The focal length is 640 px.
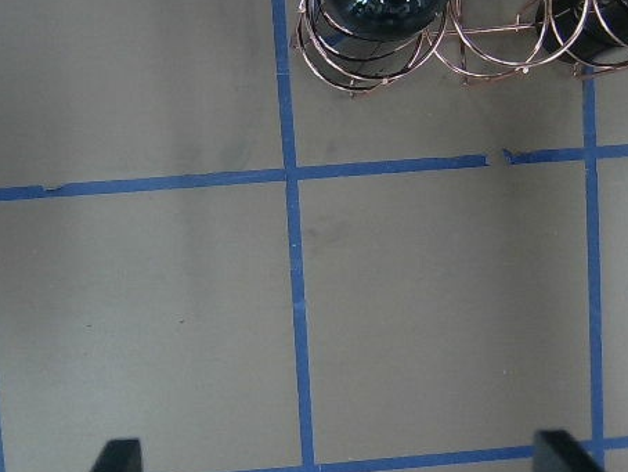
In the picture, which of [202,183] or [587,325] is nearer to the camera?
[202,183]

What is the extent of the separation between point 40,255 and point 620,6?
0.437 meters

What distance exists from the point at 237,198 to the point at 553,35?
0.853 ft

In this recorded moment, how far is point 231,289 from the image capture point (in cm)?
50.5

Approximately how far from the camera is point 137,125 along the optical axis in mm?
484

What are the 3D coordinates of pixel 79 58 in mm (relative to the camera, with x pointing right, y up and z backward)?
(-178, 135, -475)

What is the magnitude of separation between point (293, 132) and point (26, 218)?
21.7cm

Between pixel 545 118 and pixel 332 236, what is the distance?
7.58 inches

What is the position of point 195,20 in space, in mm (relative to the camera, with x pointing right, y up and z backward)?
(-90, 165, -478)

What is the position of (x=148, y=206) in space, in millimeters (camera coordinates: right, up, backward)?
(-129, 23, -492)

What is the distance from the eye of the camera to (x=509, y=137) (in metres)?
0.509

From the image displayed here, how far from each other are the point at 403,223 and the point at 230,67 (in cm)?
18.2

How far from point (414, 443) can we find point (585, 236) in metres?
0.218

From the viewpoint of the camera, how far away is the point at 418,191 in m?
0.508

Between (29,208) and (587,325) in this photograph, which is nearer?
(29,208)

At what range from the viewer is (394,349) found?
522 millimetres

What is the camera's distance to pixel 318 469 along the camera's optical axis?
0.529 m

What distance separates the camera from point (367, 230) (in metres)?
0.509

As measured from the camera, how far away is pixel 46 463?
20.07 inches

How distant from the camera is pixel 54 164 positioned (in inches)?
19.00
